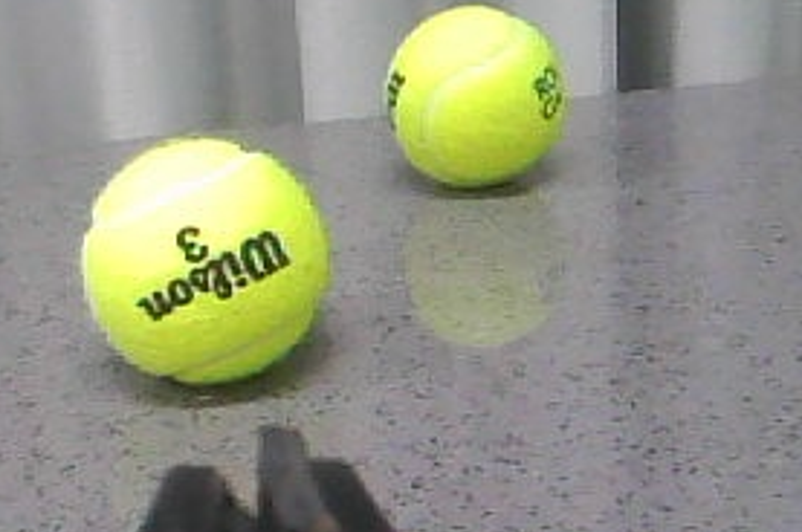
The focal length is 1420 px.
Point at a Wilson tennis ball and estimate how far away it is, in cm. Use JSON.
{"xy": [476, 79], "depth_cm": 51.4}
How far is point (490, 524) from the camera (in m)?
0.313
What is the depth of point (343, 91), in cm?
66.5
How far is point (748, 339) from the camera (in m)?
0.392
